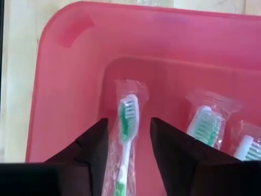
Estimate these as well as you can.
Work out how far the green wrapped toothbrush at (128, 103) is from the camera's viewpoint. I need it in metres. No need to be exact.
around 0.12 m
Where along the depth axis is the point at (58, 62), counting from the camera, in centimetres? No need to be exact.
around 8 cm
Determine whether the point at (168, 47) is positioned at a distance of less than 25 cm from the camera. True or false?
true
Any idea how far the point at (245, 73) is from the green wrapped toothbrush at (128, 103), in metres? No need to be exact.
around 0.08 m
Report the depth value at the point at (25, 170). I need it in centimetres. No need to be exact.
around 3 cm
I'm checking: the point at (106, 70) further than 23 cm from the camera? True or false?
false
